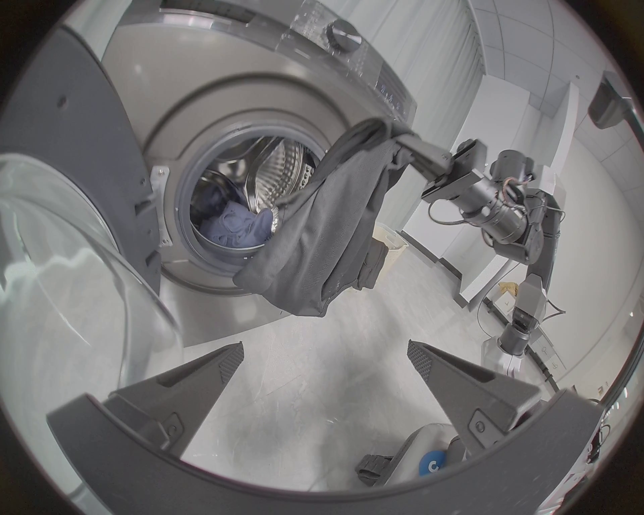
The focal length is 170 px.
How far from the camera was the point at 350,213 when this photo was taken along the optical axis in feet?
0.61

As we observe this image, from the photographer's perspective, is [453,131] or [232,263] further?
[453,131]

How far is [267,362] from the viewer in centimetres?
50.2

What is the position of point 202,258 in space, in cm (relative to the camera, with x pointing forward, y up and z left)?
(29.3, -0.2, 22.7)

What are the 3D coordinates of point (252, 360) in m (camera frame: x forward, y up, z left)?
(0.487, -0.330, 0.220)

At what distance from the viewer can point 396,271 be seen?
1.48 meters

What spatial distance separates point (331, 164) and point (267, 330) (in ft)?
1.95

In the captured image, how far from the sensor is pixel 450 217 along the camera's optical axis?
1.98 meters

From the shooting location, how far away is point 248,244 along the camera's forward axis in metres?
0.45

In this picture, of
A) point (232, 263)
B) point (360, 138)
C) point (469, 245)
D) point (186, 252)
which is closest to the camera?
point (360, 138)

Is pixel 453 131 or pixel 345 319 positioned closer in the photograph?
pixel 345 319

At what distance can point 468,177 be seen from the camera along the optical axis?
0.15 m

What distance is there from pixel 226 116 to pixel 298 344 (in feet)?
2.19

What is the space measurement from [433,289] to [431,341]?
2.608 feet

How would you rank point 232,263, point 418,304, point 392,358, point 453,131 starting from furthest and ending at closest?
point 453,131
point 418,304
point 392,358
point 232,263

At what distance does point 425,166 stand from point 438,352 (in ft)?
0.66

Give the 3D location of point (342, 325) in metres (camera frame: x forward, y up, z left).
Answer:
(0.761, -0.312, -0.098)

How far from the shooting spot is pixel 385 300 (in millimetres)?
1064

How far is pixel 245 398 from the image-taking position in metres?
0.39

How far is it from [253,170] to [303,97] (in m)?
0.35

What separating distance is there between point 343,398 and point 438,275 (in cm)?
199.8

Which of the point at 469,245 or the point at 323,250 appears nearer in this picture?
the point at 323,250

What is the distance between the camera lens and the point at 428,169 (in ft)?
0.59
